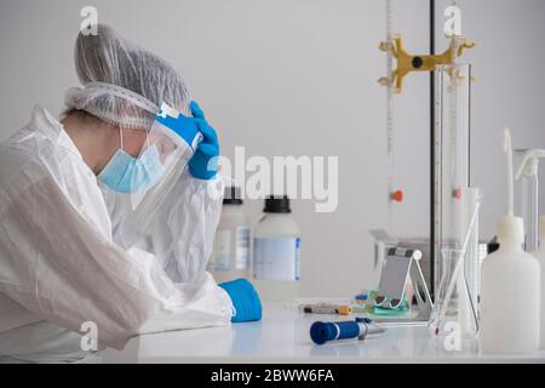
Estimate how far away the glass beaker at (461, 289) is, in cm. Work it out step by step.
Opposite edges: (441, 250), (441, 330)
True span ~ 11.4 cm
Span in the image = 330 - 250 = 80 px
Focal length ~ 1170 px
Distance from the camera = focal length * true span / span in the image = 1170 * 11.4 / 80 = 166.7 cm
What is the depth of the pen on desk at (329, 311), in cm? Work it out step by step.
Opposite edges: (302, 310), (351, 310)
True span ~ 8.4 cm
Span in the image = 351 - 302 = 49 px
Distance from the camera = focal length * true span / span in the image = 1170 * 8.4 / 49 = 200.6 cm
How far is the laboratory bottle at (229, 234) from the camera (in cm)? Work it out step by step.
Opposite edges: (230, 187), (229, 280)
True span ~ 19.2 cm
Span in the image = sqrt((230 - 229)**2 + (280 - 187)**2) = 93 px
Distance from the camera = focal length * true span / span in the image = 1170 * 19.2 / 93 = 241.5 cm
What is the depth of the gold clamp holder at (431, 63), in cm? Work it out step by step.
Opposite edges: (378, 83), (463, 36)
True span ~ 18.3 cm
Span in the image = sqrt((463 - 378)**2 + (83 - 36)**2) = 97 px
Distance from the camera = focal length * true span / span in the image = 1170 * 18.3 / 97 = 220.7 cm
